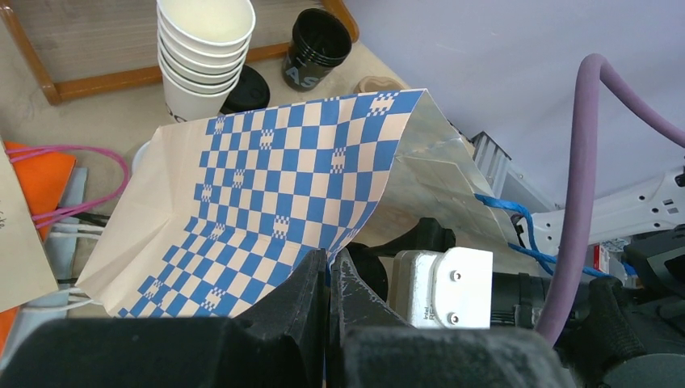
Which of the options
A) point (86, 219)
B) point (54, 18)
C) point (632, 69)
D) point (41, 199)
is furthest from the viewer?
point (632, 69)

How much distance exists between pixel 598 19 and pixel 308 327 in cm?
68.0

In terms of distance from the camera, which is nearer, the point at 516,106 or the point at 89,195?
the point at 89,195

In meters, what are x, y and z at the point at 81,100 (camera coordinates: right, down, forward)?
(-0.328, -0.119, 0.423)

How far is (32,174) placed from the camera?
0.357 metres

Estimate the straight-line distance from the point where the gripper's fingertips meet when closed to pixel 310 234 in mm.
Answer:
23

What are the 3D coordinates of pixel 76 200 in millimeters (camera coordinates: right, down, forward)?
(-303, 3, 383)

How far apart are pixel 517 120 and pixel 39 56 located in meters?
0.794

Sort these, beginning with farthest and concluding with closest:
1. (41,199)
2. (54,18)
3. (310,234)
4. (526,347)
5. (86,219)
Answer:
(54,18)
(86,219)
(41,199)
(310,234)
(526,347)

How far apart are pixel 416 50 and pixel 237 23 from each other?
47.0 cm

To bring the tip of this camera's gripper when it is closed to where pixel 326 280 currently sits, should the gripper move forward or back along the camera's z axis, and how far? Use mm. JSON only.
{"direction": "back", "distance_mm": 42}

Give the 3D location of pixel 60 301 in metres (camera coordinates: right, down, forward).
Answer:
(-0.294, 0.107, 0.352)

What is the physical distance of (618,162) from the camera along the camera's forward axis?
27.31 inches

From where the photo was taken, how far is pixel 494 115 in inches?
29.36

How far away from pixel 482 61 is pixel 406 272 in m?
0.624

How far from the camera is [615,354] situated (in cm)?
14.7

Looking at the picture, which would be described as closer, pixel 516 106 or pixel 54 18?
pixel 54 18

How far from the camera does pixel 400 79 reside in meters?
0.735

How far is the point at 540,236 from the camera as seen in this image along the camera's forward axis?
19.87 inches

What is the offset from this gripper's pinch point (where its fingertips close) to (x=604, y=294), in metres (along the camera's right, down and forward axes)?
(0.149, 0.029, 0.041)

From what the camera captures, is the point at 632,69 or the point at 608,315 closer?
the point at 608,315

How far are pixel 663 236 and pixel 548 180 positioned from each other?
2.174 ft

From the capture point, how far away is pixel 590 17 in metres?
0.536

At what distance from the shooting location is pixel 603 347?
154 mm

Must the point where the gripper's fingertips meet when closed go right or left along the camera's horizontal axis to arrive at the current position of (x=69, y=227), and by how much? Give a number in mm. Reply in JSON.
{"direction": "left", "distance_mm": 295}

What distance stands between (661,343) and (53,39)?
0.629 m

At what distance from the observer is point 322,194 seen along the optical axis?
0.540ft
